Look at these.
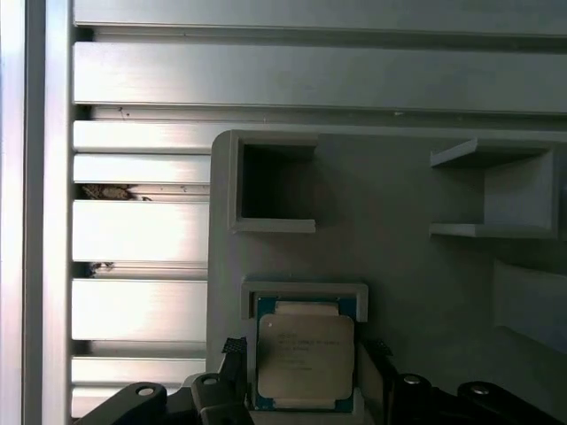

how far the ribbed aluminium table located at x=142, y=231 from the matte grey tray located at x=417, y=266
137 mm

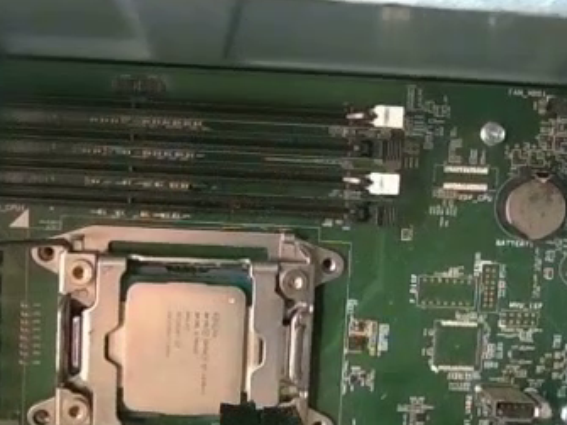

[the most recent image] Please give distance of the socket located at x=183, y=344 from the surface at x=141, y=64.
93 mm

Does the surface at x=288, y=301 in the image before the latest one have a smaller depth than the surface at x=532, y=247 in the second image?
yes

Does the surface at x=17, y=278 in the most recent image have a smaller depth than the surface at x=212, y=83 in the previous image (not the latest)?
no

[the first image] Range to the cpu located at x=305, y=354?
155 mm

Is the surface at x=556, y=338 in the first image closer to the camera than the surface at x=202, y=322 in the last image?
yes

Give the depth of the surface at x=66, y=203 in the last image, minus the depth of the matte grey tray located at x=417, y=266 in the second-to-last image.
48 mm

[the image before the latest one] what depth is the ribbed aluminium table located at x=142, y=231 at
175 mm

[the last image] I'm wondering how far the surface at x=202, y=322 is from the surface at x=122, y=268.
32 mm

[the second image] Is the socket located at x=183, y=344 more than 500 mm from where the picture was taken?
no

